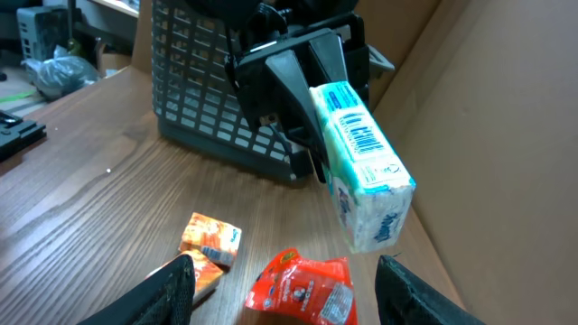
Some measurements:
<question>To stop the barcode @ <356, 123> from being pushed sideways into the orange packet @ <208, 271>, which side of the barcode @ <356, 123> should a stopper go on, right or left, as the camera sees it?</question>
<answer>Left</answer>
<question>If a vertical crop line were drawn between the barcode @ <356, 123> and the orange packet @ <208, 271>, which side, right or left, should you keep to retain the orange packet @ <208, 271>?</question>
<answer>Left</answer>
